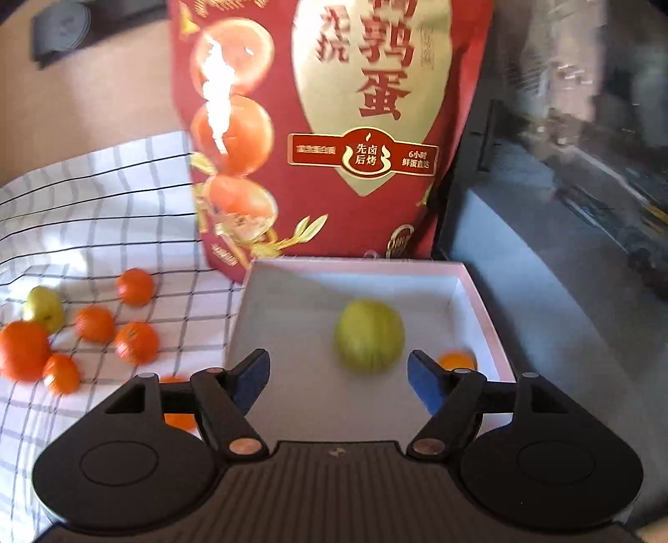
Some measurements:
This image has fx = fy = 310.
Can you estimate how wide the yellow-green fruit at [370, 328] actually is in centimeters? -> 5.5 cm
what is distance of the yellow-green fruit at [370, 328] to the camera
(Unit: centimeters) -> 22.7 cm
how far away is the large orange at [137, 342] from the camera in this shot
(Unit: centimeters) -> 23.5 cm
